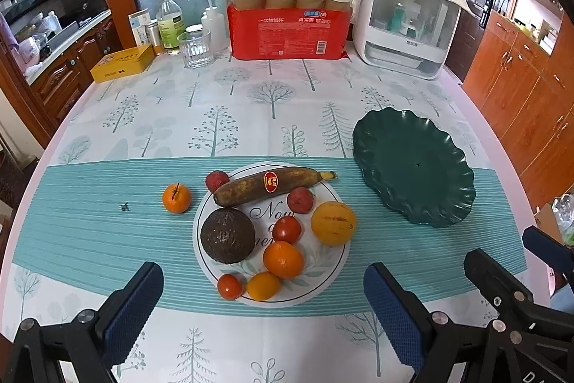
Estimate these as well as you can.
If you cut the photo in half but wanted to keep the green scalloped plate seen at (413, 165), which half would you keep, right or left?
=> right
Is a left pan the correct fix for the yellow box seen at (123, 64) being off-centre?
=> yes
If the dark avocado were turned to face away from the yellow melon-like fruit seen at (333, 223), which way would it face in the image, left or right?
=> left
